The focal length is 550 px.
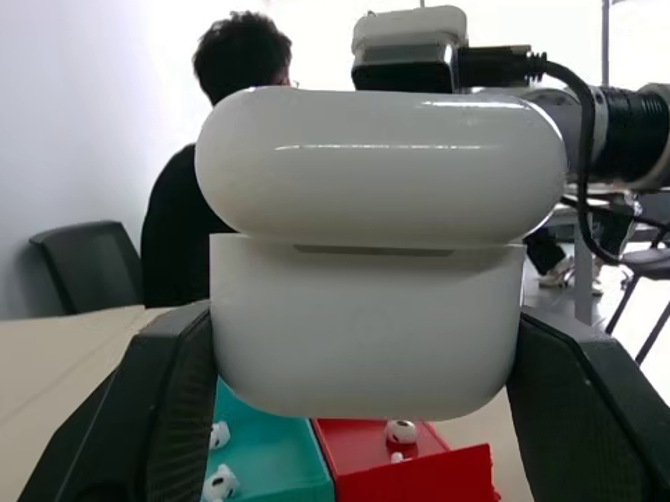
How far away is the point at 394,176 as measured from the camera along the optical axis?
75 millimetres

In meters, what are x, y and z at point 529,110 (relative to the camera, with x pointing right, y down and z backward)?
(0.027, -0.020, -0.079)

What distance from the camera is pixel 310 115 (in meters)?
0.076

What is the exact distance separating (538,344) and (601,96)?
0.269 meters

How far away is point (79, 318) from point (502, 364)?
79.5cm

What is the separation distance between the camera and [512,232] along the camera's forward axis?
7.8 centimetres

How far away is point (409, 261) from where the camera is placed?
8.5 centimetres

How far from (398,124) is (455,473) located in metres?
0.213

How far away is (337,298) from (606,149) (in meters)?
0.283

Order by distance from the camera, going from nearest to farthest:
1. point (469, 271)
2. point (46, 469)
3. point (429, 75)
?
point (46, 469) → point (469, 271) → point (429, 75)

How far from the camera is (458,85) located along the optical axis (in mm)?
220

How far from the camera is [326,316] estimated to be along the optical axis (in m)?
0.085

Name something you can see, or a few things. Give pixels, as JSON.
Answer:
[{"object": "person", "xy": [175, 235]}]

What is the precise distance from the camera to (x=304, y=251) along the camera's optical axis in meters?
0.085

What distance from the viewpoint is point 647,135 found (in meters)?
0.315

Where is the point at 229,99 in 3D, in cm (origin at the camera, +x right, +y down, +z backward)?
(-1.6, -2.3, -8.2)

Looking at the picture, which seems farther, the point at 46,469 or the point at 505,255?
the point at 505,255

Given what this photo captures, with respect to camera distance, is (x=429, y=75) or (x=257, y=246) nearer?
(x=257, y=246)
